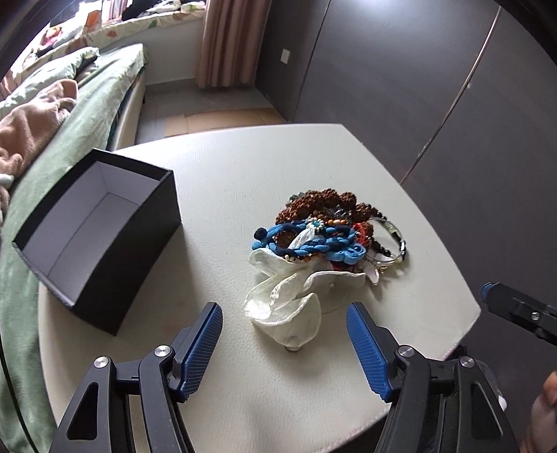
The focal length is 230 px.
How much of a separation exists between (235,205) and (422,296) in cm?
20.6

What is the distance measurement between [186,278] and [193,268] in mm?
10

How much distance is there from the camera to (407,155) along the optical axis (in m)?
0.598

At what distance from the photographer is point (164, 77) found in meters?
1.237

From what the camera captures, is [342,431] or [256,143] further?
[256,143]

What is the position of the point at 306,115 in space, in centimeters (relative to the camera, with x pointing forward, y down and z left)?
(105.5, -56.8, -13.7)

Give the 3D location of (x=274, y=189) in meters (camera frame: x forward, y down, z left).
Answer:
(0.235, -0.039, 0.005)

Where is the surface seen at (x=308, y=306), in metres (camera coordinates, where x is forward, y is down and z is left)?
(0.143, 0.053, -0.020)

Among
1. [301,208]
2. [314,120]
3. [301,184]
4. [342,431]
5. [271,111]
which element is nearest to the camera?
[342,431]

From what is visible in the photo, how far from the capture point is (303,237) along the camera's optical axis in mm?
168

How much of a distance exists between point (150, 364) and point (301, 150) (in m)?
0.282

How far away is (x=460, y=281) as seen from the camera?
0.202 meters

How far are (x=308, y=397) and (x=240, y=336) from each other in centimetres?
6.4

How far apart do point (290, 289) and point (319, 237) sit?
0.046 m

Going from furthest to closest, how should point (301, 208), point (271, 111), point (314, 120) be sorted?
1. point (271, 111)
2. point (314, 120)
3. point (301, 208)

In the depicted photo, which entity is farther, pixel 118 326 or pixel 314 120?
pixel 314 120

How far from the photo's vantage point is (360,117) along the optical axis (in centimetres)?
73.7

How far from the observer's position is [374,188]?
0.269 meters

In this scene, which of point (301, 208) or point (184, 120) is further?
point (184, 120)

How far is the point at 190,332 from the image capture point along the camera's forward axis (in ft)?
0.269

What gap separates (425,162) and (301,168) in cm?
50.2

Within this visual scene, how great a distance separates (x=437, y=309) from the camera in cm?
17.7

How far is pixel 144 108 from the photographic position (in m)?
1.160
